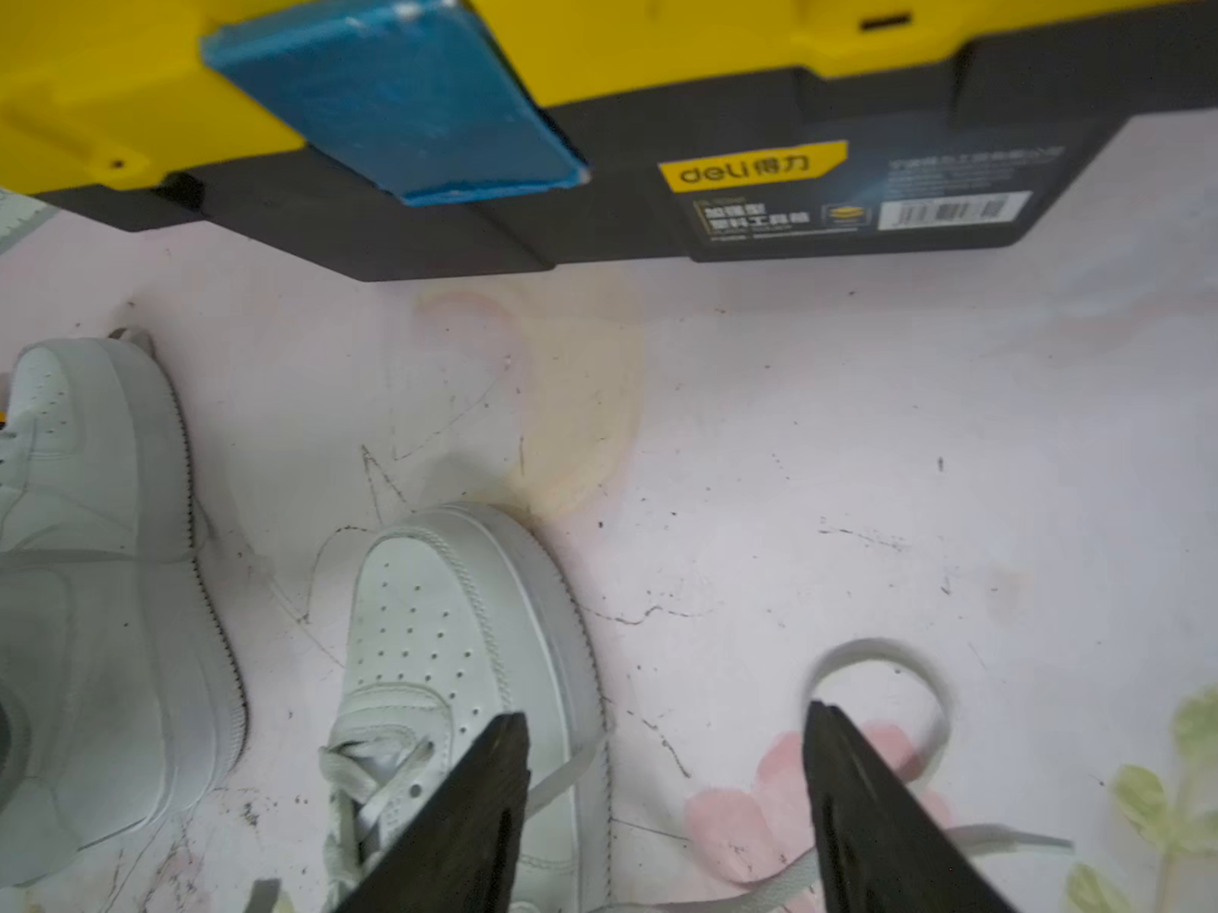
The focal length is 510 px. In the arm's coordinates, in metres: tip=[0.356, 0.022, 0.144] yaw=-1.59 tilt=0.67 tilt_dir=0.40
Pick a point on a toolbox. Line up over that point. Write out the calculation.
Toolbox: pixel (728, 49)
Going straight down, the gripper lands at: (756, 617)
Offset right in the picture ≈ 0.015 m, after correcting for the viewing angle (in raw pixels, the point is left of the landing spot)
Offset up in the picture ≈ 0.117 m
Picture right, in the arm's axes = (cos(yaw), sin(yaw)) = (cos(-1.59), sin(-1.59)) = (-0.019, -1.000)
Picture up, in the arm's axes = (-sin(yaw), cos(yaw)) = (1.000, -0.019)
Move = offset right × picture right + offset up × picture up = 0.015 × (-0.019, -1.000) + 0.117 × (1.000, -0.019) = (0.117, -0.017) m
Goal = tip + move = (0.356, 0.022) + (0.117, -0.017) = (0.473, 0.005) m
Distance to move = √(0.117² + (-0.017)²) = 0.118 m
Lined up already (within 0.02 m)? 0.118 ≥ 0.02, so no
